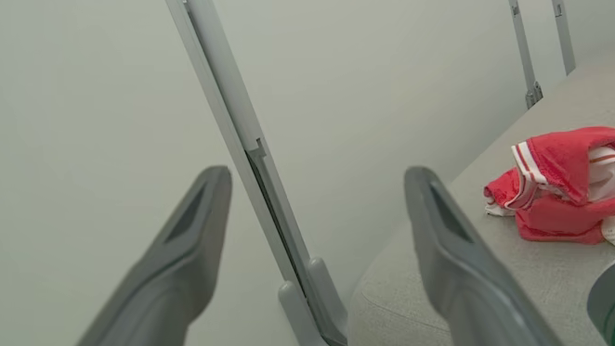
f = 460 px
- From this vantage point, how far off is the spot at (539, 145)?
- 439 mm.
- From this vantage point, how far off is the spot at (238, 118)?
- 766 mm.
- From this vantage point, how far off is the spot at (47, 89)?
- 584 mm.
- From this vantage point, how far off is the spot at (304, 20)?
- 840 mm.
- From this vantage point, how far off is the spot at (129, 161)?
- 653 mm.
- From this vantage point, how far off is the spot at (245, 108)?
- 772 mm.
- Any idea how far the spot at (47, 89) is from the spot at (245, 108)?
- 295 mm.
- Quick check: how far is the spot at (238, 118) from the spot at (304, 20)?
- 236 mm.
